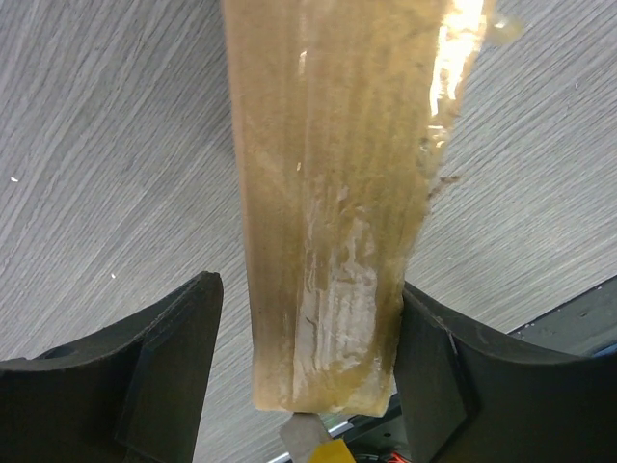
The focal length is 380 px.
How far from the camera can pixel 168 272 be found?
228mm

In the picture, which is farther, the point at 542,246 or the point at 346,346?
the point at 542,246

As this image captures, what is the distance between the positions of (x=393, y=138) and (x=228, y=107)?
3.97 inches

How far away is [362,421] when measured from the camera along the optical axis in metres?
0.312

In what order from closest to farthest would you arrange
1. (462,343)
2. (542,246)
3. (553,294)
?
(462,343) < (542,246) < (553,294)

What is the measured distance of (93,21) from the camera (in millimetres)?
155

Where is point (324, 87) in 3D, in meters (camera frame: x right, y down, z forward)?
(0.004, -0.036, 0.093)

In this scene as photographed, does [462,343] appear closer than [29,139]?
Yes

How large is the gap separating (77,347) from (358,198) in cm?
7.5

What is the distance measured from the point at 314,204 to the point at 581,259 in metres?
0.198

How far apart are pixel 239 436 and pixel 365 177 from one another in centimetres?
30.7

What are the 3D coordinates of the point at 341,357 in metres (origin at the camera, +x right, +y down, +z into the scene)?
(0.011, 0.042, 0.130)

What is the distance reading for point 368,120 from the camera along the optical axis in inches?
3.83

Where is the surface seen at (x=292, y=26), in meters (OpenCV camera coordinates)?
(-0.004, -0.048, 0.087)

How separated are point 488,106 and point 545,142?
36mm

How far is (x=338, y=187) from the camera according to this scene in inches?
4.08

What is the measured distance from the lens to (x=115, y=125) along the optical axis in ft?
0.587

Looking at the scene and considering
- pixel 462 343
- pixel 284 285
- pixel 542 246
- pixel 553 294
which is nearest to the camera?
pixel 462 343

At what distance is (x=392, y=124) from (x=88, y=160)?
161 mm

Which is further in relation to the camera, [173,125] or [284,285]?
[173,125]

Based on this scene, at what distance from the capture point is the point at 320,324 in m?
0.123

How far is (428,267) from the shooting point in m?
0.225

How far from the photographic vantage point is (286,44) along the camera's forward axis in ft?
0.293
